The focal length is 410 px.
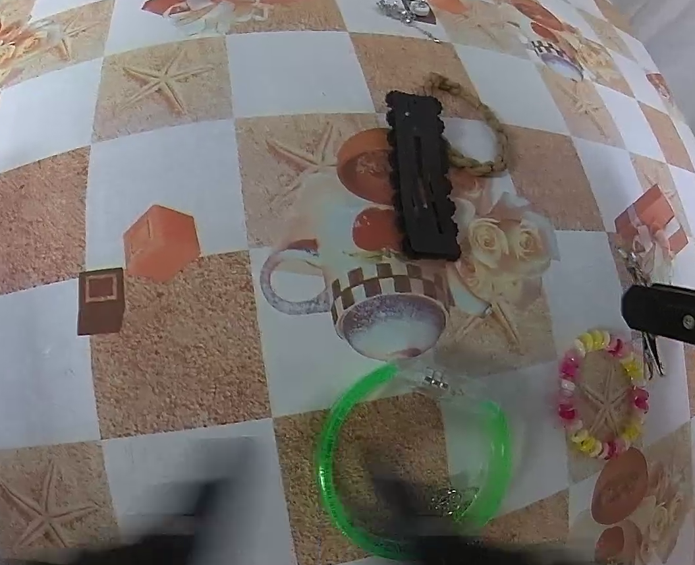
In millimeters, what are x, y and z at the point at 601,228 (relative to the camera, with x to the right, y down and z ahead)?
(149, -37, 205)

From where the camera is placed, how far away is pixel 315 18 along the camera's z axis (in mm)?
198

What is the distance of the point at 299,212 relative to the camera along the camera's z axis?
0.16 metres

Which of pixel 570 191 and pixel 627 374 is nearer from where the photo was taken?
pixel 627 374

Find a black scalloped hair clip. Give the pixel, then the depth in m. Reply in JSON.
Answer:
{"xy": [421, 177], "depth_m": 0.171}

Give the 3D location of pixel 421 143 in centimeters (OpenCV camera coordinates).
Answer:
(3.4, -6.3, 17.4)

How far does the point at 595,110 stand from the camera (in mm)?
240

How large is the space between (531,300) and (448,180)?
0.218ft

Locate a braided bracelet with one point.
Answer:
(481,138)

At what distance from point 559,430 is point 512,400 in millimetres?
33

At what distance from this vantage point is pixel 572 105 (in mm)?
232

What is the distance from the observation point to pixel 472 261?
0.17 metres

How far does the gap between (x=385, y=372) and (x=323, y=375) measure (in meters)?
0.02

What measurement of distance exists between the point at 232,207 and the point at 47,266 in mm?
81

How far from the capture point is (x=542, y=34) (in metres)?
0.25

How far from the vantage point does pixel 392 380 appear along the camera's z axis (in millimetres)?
152

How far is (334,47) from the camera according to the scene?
0.19m

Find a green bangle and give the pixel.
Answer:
(416, 468)

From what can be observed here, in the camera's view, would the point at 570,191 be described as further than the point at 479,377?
Yes

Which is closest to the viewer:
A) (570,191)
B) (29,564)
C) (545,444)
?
(29,564)
